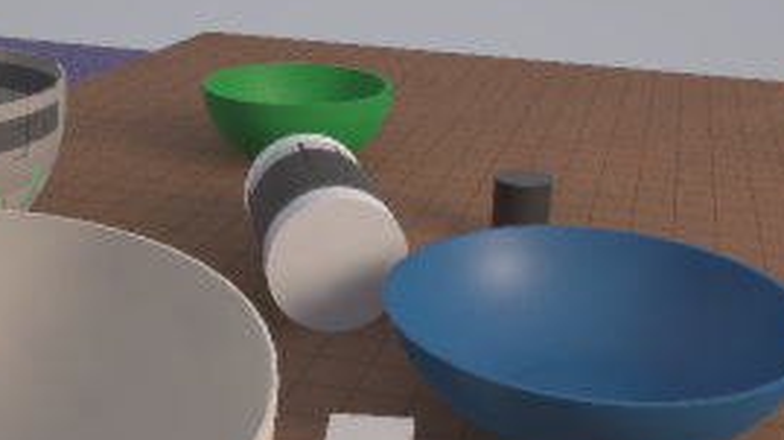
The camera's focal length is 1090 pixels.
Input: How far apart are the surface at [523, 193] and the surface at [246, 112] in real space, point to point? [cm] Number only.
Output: 18.3
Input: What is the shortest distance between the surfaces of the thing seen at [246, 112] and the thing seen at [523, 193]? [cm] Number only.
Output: 11.4
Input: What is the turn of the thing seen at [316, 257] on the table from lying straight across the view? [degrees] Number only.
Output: 77
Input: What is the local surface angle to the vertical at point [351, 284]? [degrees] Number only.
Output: 0
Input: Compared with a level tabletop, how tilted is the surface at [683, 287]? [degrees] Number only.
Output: 59
